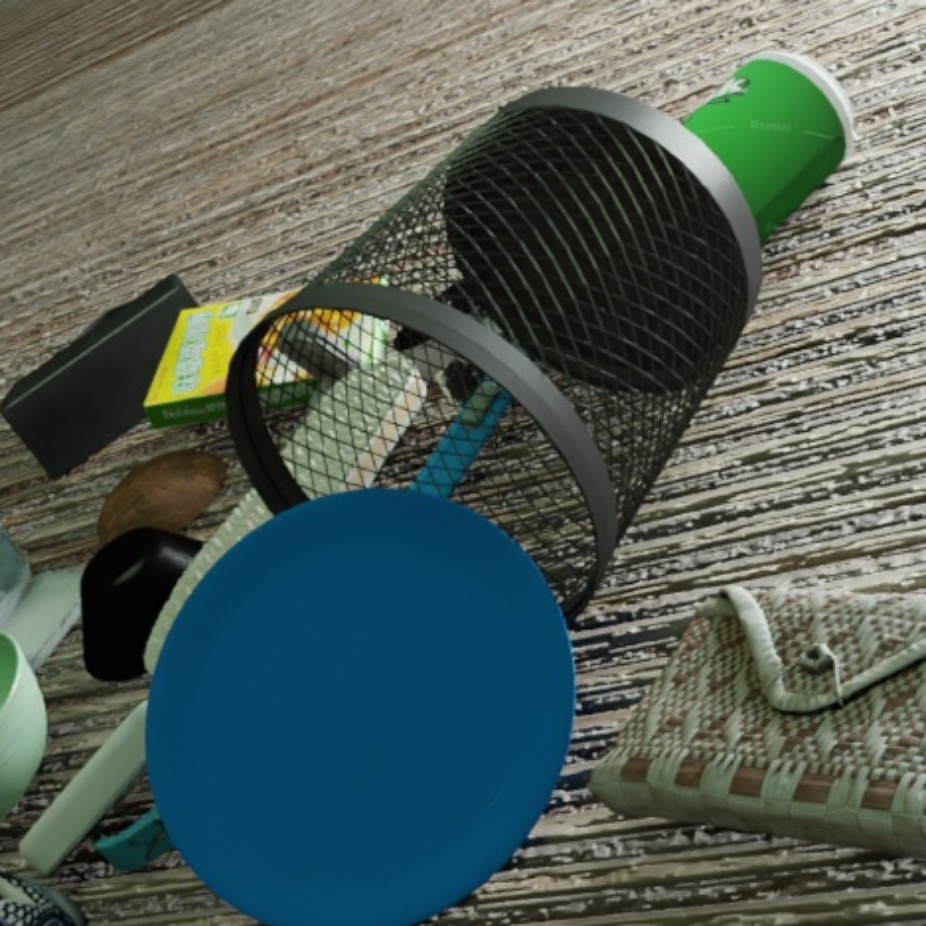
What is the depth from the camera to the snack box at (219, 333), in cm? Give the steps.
Edges: (154, 373), (390, 334)
True span parallel to the image plane: about 17.5 cm
Span in the image = sqrt((390 - 154)^2 + (373 - 334)^2) = 239 px
Focal length: about 1810 px
Distance from the camera = focal length * true span / span in the image = 1810 * 17.5 / 239 = 132.5 cm
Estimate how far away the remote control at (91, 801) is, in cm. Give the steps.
Edges: (145, 728), (23, 867)
True span parallel to the image plane: about 10.3 cm
Span in the image = sqrt((145 - 23)^2 + (867 - 728)^2) = 185 px
Distance from the camera = focal length * true span / span in the image = 1810 * 10.3 / 185 = 100.8 cm
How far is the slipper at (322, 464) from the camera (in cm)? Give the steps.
Edges: (390, 353), (154, 668)
True span parallel to the image plane: about 24.3 cm
Span in the image = sqrt((390 - 154)^2 + (668 - 353)^2) = 394 px
Distance from the camera = focal length * true span / span in the image = 1810 * 24.3 / 394 = 111.6 cm
